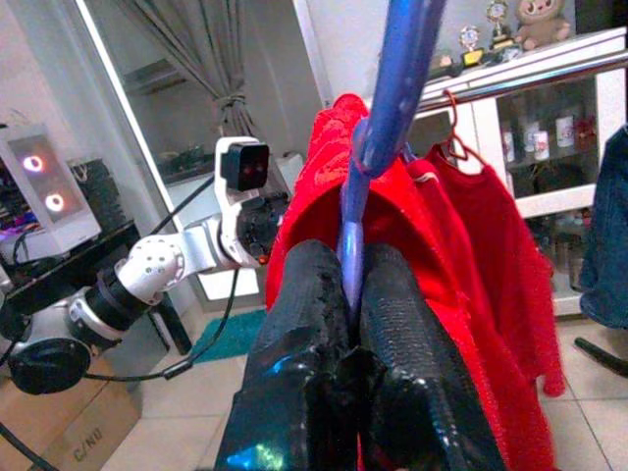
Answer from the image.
Tell me which of the blue stem located at (378, 148) and the point at (253, 155) is more distant from the lens. Reply in plain English.

That would be the point at (253, 155).

Tell me which of the point at (151, 259) and the point at (470, 74) is more distant from the lens. Reply in plain English.

That would be the point at (470, 74).

Tell me which of the point at (520, 44) and the point at (592, 99) is more distant from the lens. Reply in plain English.

That would be the point at (520, 44).

Work out how far the point at (534, 159) is from the camera's viewpoint. Reply in plain English.

1056mm, roughly.

How far from the blue stem located at (378, 148) is the point at (253, 155)? Reply in plain English.

Best guess: 306mm.

What is the depth value of the point at (526, 34)? Reply in plain English.

Looks like 1083mm.

